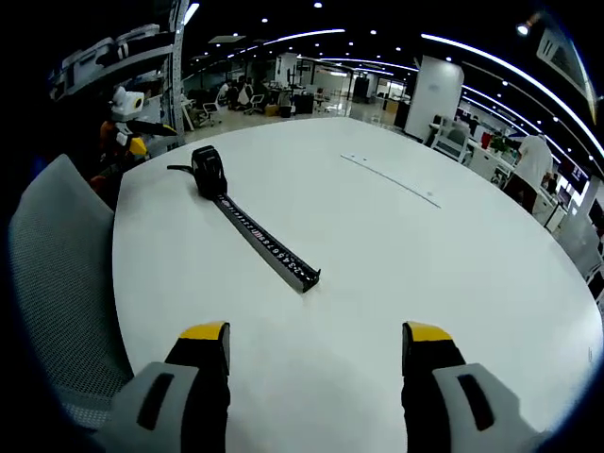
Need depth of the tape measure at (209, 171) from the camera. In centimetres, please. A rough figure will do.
The depth of the tape measure at (209, 171) is 31 centimetres.
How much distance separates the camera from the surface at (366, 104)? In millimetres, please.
The z-distance from the camera to the surface at (366, 104) is 5005 millimetres.
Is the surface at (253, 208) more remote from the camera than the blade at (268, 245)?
Yes.
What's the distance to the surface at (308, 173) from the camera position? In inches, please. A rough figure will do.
The surface at (308, 173) has a depth from the camera of 18 inches.
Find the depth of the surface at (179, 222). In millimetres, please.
Seen from the camera, the surface at (179, 222) lies at a depth of 291 millimetres.
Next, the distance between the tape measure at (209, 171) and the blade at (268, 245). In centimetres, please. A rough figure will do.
distance from the tape measure at (209, 171) to the blade at (268, 245) is roughly 18 centimetres
